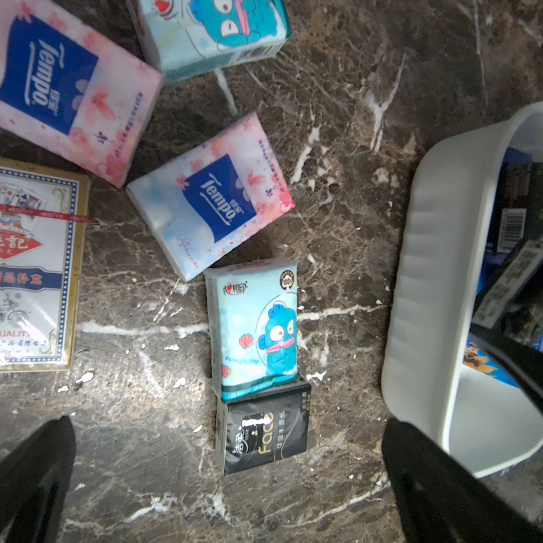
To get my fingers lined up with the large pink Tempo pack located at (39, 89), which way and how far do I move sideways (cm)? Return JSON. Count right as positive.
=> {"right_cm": -7.6}
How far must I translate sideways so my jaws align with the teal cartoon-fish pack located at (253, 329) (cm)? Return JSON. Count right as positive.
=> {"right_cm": 1.0}
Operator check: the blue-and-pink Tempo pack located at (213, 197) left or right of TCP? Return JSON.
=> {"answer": "left"}
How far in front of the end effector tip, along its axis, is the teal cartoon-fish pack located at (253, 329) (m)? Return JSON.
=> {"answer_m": 0.075}
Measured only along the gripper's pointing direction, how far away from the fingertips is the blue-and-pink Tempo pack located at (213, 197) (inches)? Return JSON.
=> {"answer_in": 3.4}
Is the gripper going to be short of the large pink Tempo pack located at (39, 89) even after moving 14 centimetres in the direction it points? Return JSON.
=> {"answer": false}
